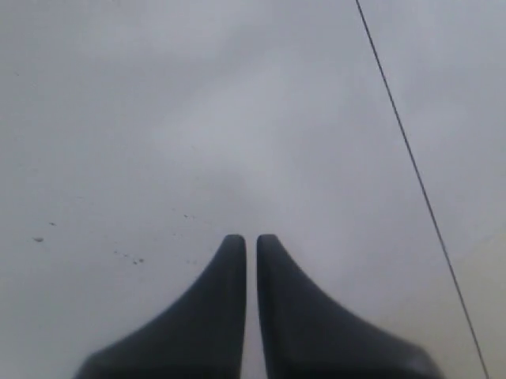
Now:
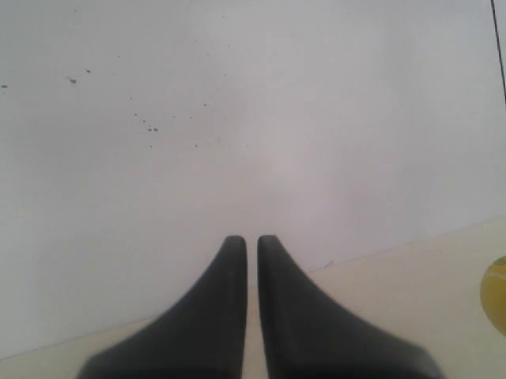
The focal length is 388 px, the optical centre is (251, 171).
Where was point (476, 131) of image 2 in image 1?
[457, 159]
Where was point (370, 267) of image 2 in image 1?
[399, 330]
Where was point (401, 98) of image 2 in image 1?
[377, 151]
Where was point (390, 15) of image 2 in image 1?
[343, 76]
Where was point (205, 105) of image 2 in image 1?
[187, 224]
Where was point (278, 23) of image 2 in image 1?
[238, 119]
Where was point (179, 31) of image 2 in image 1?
[141, 160]
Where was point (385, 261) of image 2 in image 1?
[411, 318]
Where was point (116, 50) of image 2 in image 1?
[80, 201]
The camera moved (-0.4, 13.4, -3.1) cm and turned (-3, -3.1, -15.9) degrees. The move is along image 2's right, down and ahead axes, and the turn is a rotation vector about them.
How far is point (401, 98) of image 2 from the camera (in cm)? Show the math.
In image 1: (377, 151)
Lens distortion: small
With the camera's turn undone = (377, 151) rotated by (3, 3.1, 15.9) degrees = (404, 169)
Disparity in y = 169 - 98 = 71 px
Pixels from centre = 169 - 171 = -2 px
Depth = (focal length * move down - pixels from centre * move ahead) / disparity = (388 * 13.4 - (-2) * (-3.1)) / 71 = (5199.2 - 6.2) / 71 = 5193 / 71 = 73.1 cm
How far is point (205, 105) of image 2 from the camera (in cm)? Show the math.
In image 1: (187, 224)
Lens distortion: small
With the camera's turn undone = (187, 224) rotated by (3, 3.1, 15.9) degrees = (199, 187)
Disparity in y = 187 - 105 = 82 px
Pixels from centre = 187 - 171 = 16 px
Depth = (focal length * move down - pixels from centre * move ahead) / disparity = (388 * 13.4 - 16 * (-3.1)) / 82 = (5199.2 - (-49.6)) / 82 = 5248.8 / 82 = 64.0 cm
